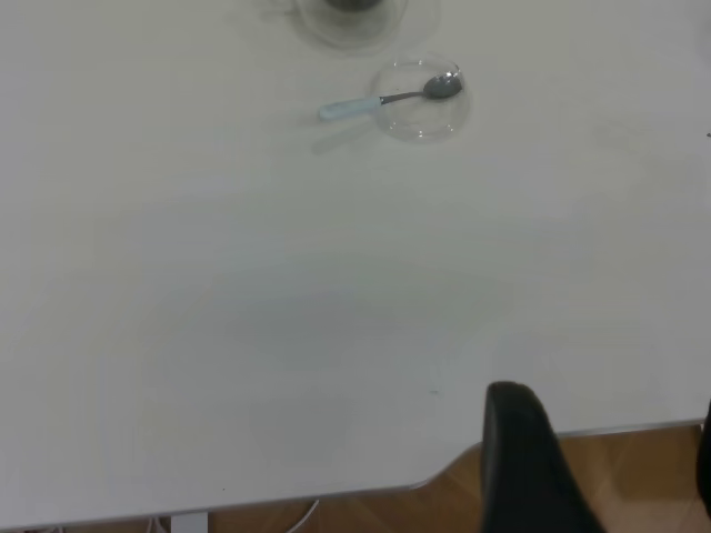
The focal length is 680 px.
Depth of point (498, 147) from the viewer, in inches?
22.3 in
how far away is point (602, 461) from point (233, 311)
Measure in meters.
1.062 m
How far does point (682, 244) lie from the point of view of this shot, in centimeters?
53.8 cm
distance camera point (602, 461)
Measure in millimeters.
1333 mm
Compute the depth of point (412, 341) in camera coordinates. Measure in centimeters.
49.3 cm
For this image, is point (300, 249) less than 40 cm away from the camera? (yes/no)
No
